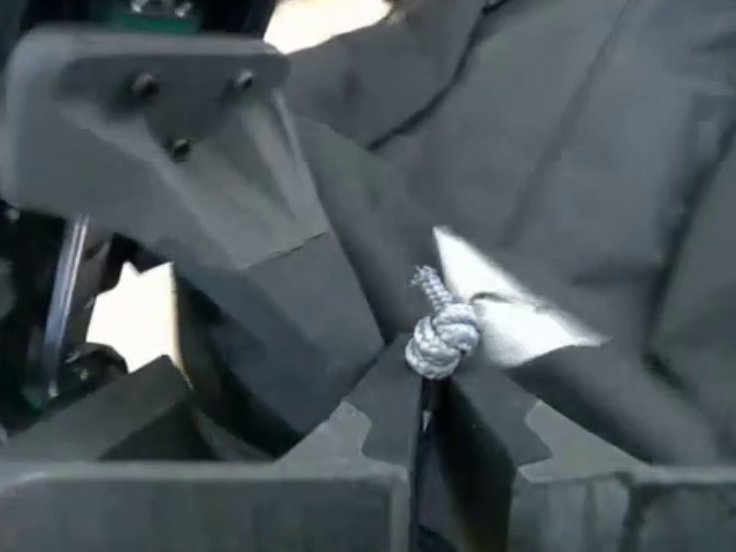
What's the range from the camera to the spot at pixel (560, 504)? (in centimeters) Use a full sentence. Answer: The z-distance from the camera to the spot at pixel (560, 504) is 4.7 centimeters.
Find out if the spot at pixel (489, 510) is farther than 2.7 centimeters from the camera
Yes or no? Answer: yes
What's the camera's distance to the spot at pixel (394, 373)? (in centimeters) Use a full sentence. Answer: The spot at pixel (394, 373) has a depth from the camera of 8.4 centimeters.
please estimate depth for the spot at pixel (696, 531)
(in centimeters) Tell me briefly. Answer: The spot at pixel (696, 531) sits 3.4 centimeters from the camera.
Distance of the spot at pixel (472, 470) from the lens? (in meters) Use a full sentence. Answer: Along the camera's viewing axis, the spot at pixel (472, 470) is 0.074 meters out.
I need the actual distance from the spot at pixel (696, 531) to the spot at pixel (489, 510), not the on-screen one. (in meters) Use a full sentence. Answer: The spot at pixel (696, 531) and the spot at pixel (489, 510) sit about 0.036 meters from each other.
